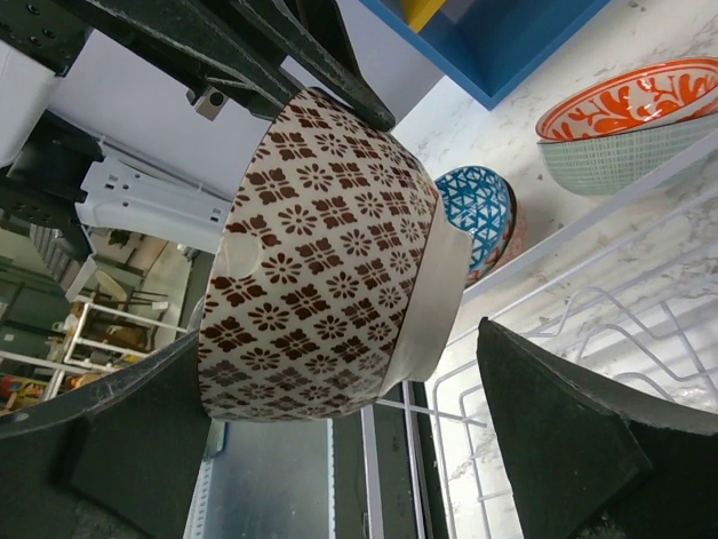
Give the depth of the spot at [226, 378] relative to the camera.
The camera is 0.109 meters from the spot at [226, 378].
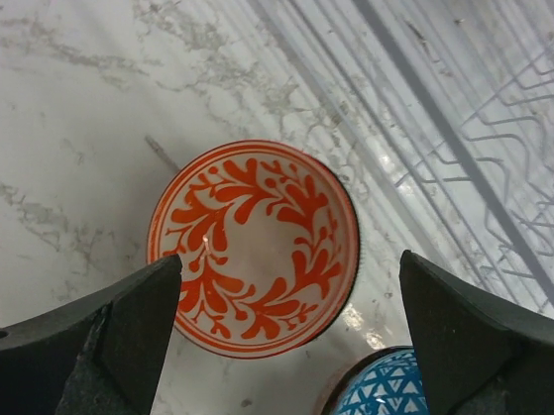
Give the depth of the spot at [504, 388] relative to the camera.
The camera is 0.072 meters from the spot at [504, 388].
